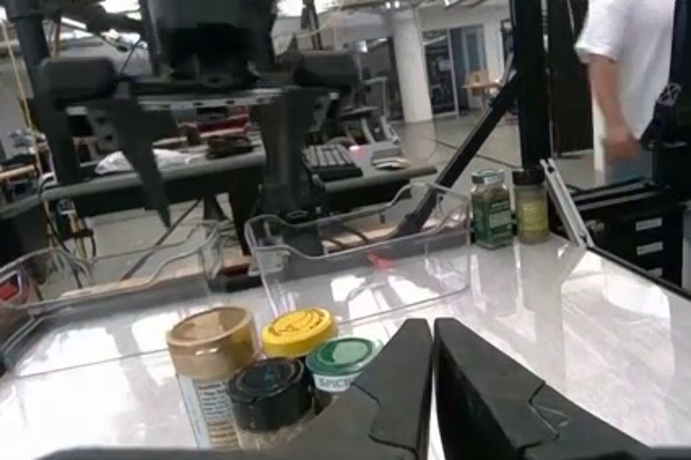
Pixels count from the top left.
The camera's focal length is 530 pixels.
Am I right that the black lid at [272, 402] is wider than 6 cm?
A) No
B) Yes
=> A
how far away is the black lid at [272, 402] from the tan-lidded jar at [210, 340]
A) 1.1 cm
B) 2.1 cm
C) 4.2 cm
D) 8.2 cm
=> D
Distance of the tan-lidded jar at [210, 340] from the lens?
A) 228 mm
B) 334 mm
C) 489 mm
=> B
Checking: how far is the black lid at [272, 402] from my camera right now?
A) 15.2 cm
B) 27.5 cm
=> B
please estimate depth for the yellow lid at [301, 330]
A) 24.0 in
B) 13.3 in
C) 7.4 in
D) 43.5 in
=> B
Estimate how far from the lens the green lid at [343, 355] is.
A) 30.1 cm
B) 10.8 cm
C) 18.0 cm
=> A
